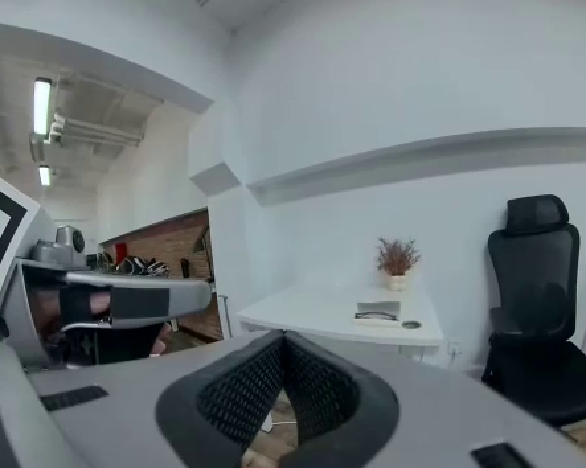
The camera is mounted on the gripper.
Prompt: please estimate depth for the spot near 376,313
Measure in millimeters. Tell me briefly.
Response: Somewhere near 645 millimetres.

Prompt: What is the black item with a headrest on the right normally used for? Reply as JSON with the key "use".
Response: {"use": "sitting on"}

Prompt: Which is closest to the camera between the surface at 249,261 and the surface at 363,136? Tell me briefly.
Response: The surface at 363,136 is the nearer one.

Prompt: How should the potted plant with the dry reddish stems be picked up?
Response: Gently by the pot, keeping it upright.

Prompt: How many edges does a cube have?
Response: 12 edges

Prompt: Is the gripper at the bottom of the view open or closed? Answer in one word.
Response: Open

